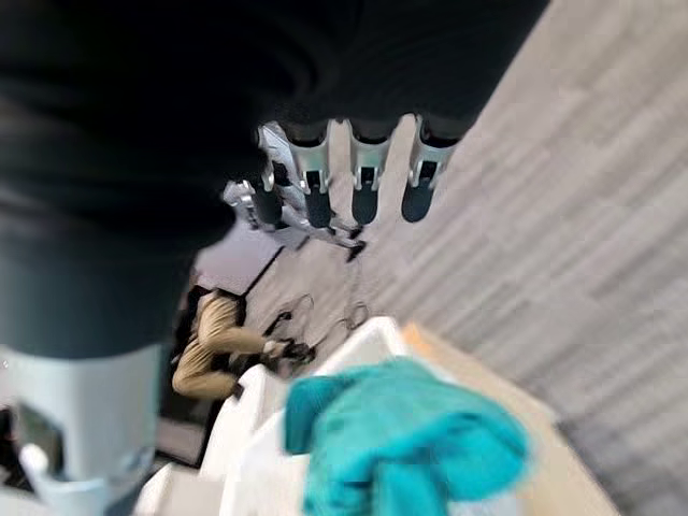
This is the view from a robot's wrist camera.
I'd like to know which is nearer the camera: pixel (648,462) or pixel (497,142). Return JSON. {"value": "pixel (648,462)"}
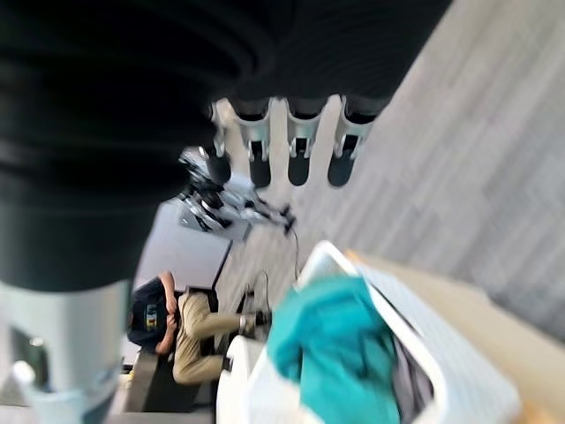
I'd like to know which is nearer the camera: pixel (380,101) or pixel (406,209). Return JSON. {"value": "pixel (380,101)"}
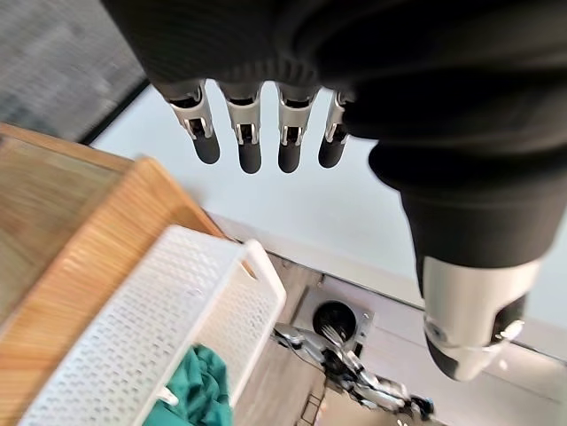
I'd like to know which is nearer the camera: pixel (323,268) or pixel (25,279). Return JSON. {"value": "pixel (25,279)"}
